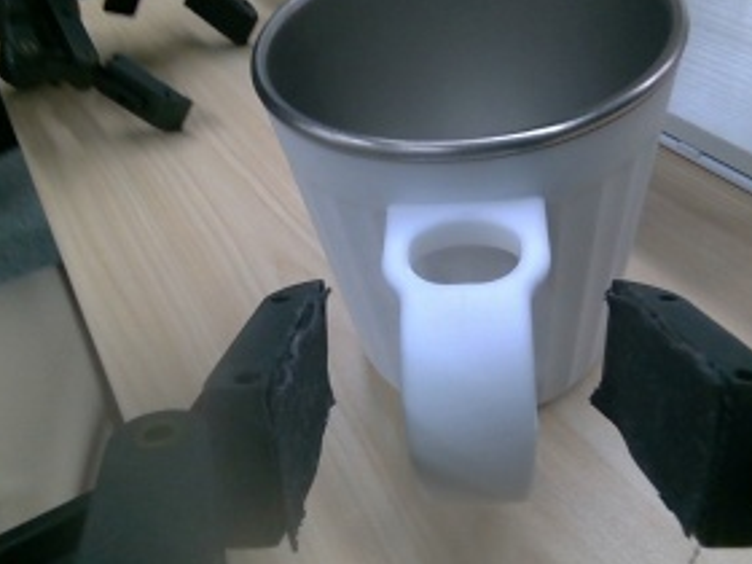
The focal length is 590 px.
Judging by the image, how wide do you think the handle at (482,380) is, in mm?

~17 mm

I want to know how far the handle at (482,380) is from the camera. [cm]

~8.0 cm

